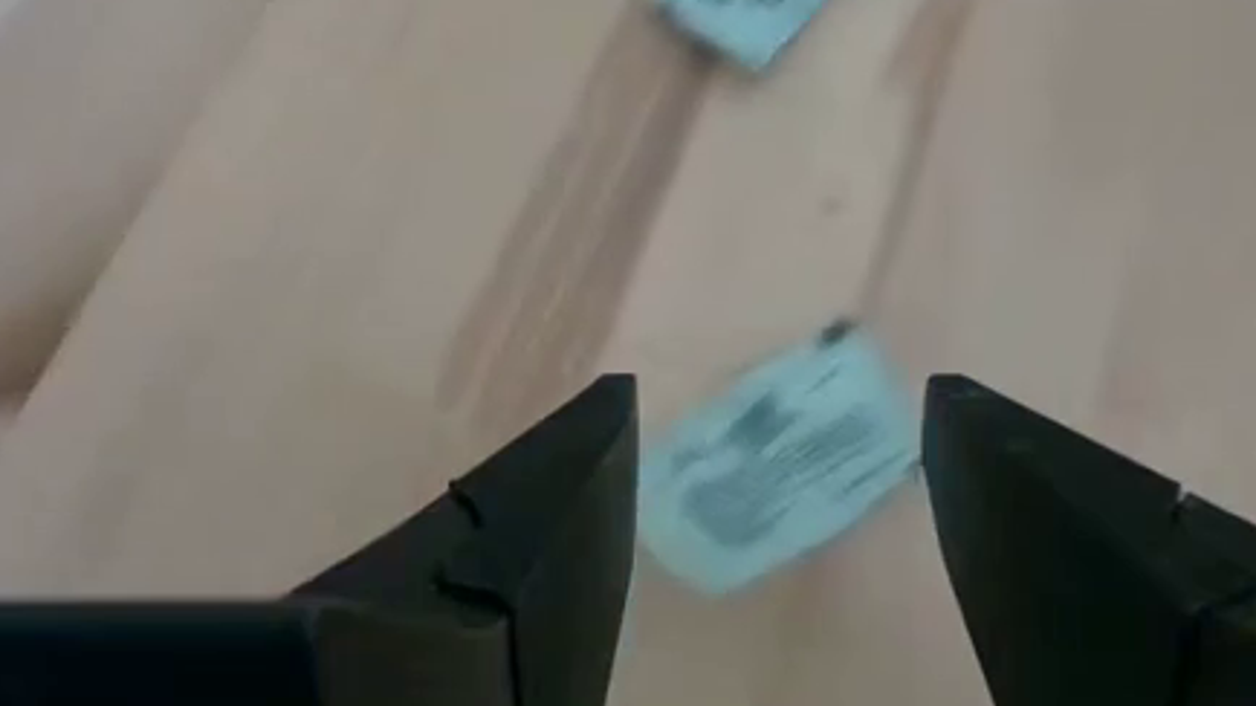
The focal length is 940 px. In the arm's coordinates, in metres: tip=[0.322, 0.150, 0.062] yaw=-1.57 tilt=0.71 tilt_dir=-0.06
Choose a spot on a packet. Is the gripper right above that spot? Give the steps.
Packet: pixel (765, 470)
Going straight down, the gripper lands at: (725, 474)
Error right in the image ≈ 0.007 m
Error up in the image ≈ 0.001 m
Image right, in the arm's axes = (cos(yaw), sin(yaw)) = (cos(-1.57), sin(-1.57)) = (0.001, -1.000)
Image up, in the arm's axes = (-sin(yaw), cos(yaw)) = (1.000, 0.001)
Move = error right × image right + error up × image up = 0.007 × (0.001, -1.000) + 0.001 × (1.000, 0.001) = (0.001, -0.007) m
Target = tip + move = (0.322, 0.150) + (0.001, -0.007) = (0.323, 0.143) m
Distance to move = √(0.001² + (-0.007)²) = 0.007 m
Lined up (within 0.02 m)? 0.007 < 0.02, so yes
